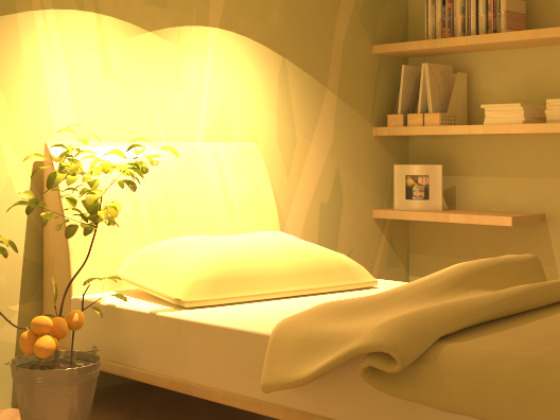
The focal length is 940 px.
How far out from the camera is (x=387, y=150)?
4.67m

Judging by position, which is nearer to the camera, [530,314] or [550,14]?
[530,314]

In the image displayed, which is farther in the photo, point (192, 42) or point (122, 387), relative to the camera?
point (192, 42)

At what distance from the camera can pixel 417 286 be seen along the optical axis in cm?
274

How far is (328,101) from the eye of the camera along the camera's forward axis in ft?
14.2

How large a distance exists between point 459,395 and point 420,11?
3.04 meters

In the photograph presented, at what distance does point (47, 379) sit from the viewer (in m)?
2.64

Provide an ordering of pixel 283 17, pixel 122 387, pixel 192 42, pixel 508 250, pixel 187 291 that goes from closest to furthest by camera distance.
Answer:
pixel 187 291, pixel 122 387, pixel 192 42, pixel 283 17, pixel 508 250

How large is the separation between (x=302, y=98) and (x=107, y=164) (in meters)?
1.43

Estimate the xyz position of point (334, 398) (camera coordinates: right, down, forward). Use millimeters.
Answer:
(132, 455, 2333)

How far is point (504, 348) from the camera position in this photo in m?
2.10

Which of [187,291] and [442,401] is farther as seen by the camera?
[187,291]

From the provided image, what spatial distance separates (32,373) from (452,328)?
3.90 feet

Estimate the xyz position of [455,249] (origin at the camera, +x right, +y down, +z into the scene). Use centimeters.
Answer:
(86, 19, 464)

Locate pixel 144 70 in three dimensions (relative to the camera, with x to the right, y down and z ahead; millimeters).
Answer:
(-514, -530, 3537)

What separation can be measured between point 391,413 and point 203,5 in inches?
81.5

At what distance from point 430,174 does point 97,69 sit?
1.80m

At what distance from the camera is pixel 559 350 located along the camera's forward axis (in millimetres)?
2082

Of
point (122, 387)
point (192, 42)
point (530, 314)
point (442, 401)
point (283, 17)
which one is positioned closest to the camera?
point (442, 401)

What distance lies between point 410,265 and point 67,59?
7.38 feet

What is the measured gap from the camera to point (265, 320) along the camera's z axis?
2664mm

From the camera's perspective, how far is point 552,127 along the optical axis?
3.93 metres

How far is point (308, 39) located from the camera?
4.21 m
